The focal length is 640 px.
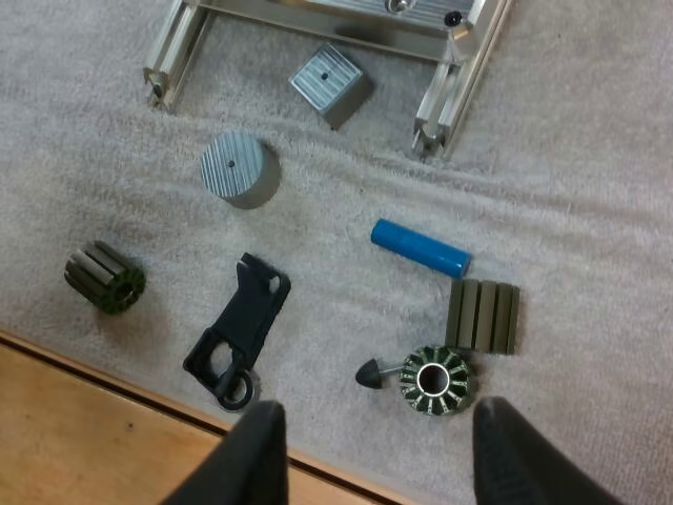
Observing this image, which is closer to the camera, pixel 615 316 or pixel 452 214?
pixel 615 316

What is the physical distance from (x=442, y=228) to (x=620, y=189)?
110 millimetres

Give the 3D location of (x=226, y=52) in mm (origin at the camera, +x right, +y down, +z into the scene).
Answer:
(-93, -166, 506)

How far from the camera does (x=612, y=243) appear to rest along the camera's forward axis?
0.39 metres

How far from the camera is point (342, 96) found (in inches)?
17.05

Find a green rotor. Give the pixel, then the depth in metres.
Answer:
(431, 380), 0.368 metres

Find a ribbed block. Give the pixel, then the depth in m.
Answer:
[483,317], 0.377 m

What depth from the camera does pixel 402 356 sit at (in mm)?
413

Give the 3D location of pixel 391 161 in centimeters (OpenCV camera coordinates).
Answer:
(3.2, -7.0, 43.8)

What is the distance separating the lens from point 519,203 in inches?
16.03

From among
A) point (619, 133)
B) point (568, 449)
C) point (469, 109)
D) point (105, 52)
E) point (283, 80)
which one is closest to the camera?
point (568, 449)

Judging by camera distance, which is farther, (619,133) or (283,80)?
(283,80)

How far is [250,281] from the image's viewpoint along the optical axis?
0.45 meters

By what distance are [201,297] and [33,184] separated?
0.642 ft

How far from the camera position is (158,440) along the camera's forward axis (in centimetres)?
45.8

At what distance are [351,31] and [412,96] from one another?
60 millimetres

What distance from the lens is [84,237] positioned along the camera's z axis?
0.51m

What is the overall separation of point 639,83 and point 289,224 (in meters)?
0.24

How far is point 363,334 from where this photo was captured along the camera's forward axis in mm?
424
